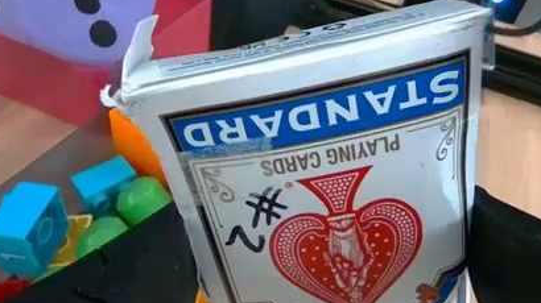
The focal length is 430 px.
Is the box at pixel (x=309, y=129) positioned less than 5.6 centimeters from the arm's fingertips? Yes
